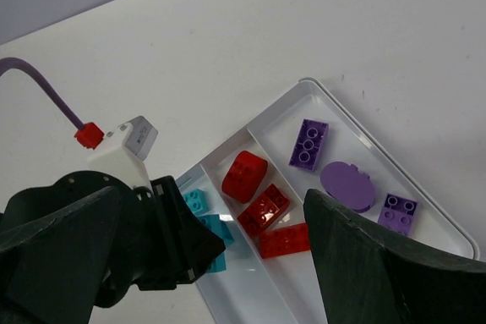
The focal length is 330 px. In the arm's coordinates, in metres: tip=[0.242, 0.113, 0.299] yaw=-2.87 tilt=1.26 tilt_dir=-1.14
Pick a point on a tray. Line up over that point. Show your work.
Tray: at (283, 310)
Going straight down, the gripper lands at: (323, 246)
Gap right in the image ≈ -0.051 m
Gap up in the image ≈ -0.071 m
Image right, in the arm's axes = (cos(yaw), sin(yaw)) = (cos(-2.87), sin(-2.87)) = (-0.963, -0.268)
Image up, in the arm's axes = (-sin(yaw), cos(yaw)) = (0.268, -0.963)
Move = gap right * image right + gap up * image up = -0.051 * (-0.963, -0.268) + (-0.071) * (0.268, -0.963) = (0.030, 0.082) m
New position = tip + move = (0.242, 0.113) + (0.030, 0.082) = (0.272, 0.195) m
Distance to move = sqrt(0.030^2 + 0.082^2) = 0.087 m
Lined up to begin with (within 0.02 m)? 0.087 >= 0.02, so no
